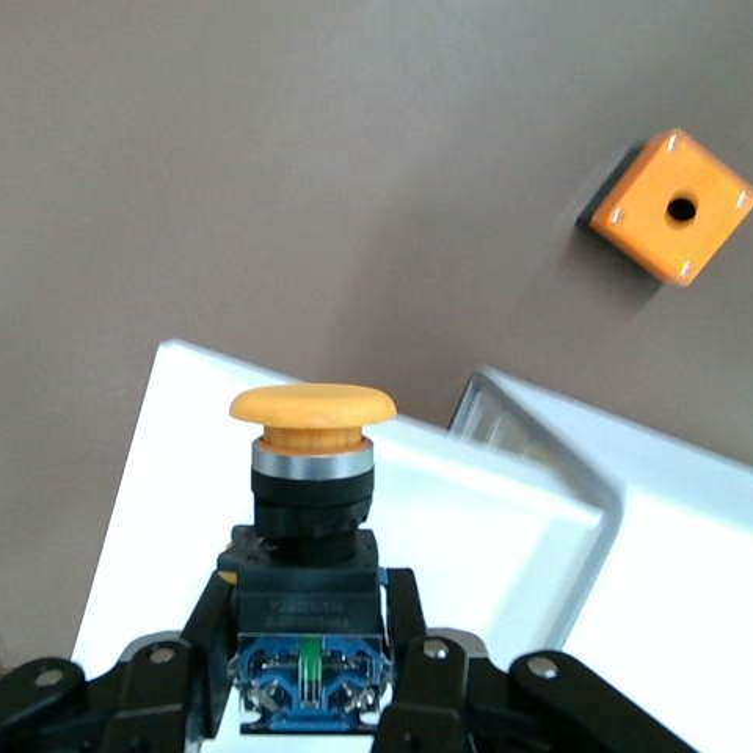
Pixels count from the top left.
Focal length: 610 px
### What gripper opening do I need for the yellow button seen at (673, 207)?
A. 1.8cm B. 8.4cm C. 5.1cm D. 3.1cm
B

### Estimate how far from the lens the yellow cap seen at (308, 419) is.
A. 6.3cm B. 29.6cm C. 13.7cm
C

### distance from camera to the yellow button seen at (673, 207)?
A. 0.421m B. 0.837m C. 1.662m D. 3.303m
A

